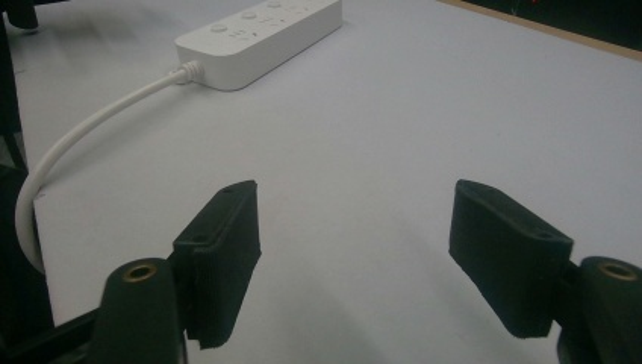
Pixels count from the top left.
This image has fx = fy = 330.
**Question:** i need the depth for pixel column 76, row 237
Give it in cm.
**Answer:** 16.5 centimeters.

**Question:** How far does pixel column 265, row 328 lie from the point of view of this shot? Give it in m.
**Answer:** 0.134 meters.

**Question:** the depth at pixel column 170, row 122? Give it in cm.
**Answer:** 24.1 centimeters.

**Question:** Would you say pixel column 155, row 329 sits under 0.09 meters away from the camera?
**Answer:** Yep.

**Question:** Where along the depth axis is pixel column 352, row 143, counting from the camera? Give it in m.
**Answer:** 0.227 meters.

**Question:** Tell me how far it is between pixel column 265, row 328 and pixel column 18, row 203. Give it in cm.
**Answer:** 15.8 centimeters.

